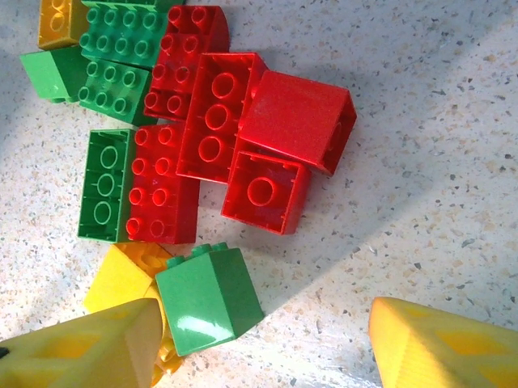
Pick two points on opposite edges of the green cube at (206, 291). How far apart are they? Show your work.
True size ≈ 4.2 cm
Opposite edges: (193, 250), (223, 342)
Apparent size = √((223 − 193)² + (342 − 250)²) = 97 px
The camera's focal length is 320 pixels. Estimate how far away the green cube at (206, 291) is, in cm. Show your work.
Depth = focal length × true size / apparent size = 320 × 4.2 / 97 = 13.9 cm
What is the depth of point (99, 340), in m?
0.07
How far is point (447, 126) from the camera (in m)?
0.14
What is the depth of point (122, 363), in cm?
6.9
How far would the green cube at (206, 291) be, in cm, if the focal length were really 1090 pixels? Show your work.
Depth = focal length × true size / apparent size = 1090 × 4.2 / 97 = 47.2 cm
